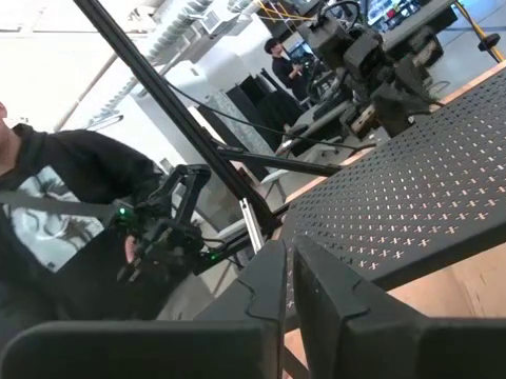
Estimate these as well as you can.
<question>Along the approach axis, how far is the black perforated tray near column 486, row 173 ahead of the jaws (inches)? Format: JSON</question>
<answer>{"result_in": 4.1}</answer>
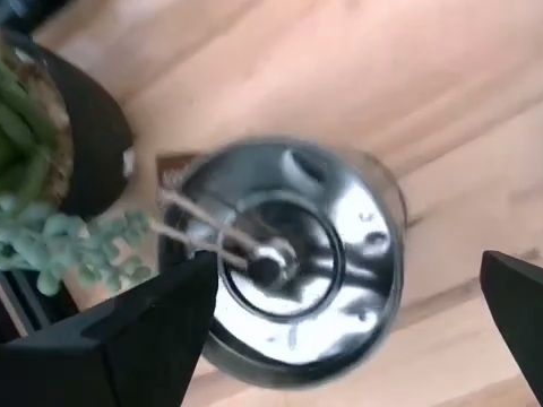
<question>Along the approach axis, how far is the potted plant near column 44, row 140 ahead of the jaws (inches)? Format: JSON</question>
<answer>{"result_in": 1.8}</answer>
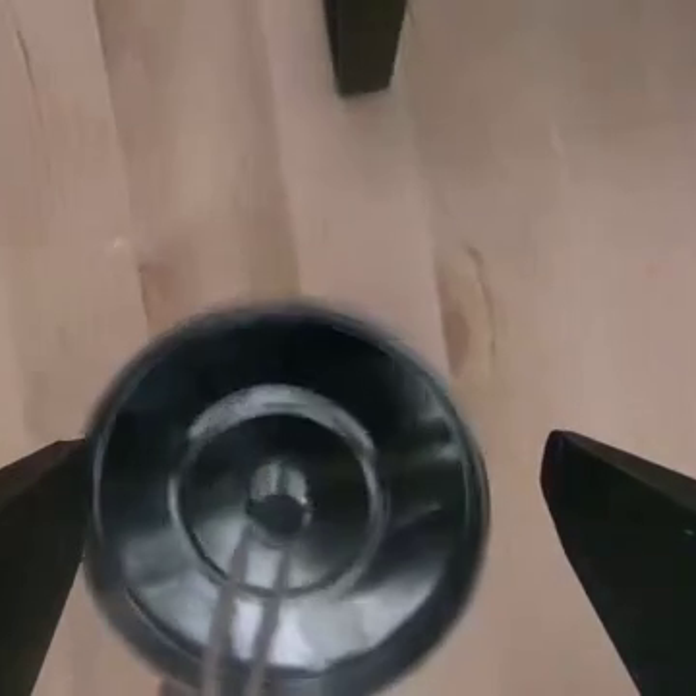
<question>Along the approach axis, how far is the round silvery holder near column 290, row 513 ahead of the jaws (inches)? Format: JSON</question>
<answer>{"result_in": 0.3}</answer>
